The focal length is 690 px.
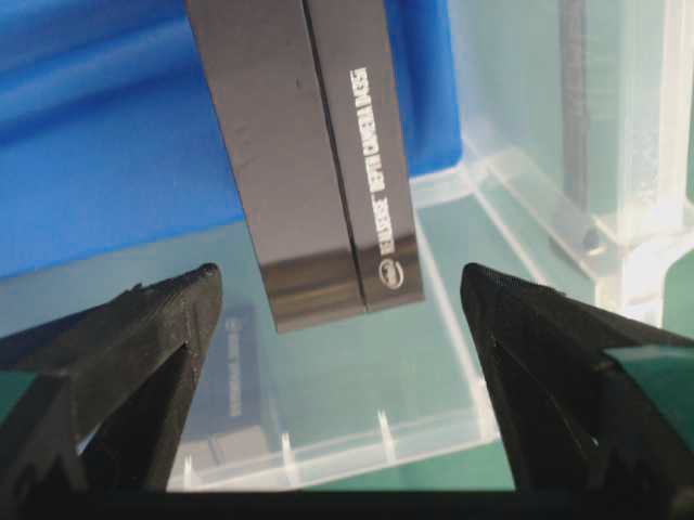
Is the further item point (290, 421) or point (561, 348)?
point (290, 421)

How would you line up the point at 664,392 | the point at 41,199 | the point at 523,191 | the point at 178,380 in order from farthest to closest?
the point at 41,199 > the point at 523,191 > the point at 178,380 > the point at 664,392

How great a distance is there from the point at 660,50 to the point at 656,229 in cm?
4.8

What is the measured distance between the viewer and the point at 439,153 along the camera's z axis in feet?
1.004

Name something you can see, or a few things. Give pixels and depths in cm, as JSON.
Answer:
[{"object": "box", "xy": [316, 163], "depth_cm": 20.6}]

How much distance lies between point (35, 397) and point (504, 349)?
88mm

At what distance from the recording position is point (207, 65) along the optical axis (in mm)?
189

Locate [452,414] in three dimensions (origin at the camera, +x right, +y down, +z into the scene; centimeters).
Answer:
(3.5, 4.8, 20.9)

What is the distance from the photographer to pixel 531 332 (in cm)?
11.8

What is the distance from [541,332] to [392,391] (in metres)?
0.111

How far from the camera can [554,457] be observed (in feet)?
0.411

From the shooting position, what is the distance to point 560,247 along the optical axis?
0.228 metres

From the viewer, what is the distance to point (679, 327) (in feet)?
1.378

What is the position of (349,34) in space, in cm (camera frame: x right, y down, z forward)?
(0.4, -6.1, 19.0)

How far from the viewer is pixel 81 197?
0.296 meters

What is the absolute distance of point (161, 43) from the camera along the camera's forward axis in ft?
0.891

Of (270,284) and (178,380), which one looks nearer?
(178,380)

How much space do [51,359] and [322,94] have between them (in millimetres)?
120
